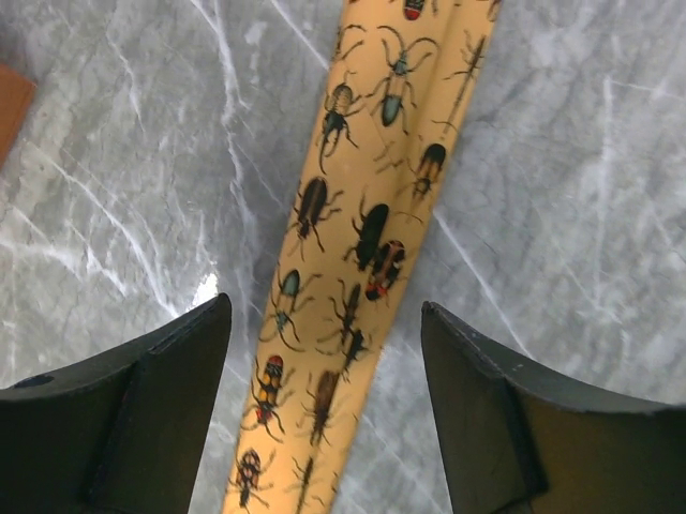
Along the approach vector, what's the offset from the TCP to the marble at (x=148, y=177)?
1.6 in
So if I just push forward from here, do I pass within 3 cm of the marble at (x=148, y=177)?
no
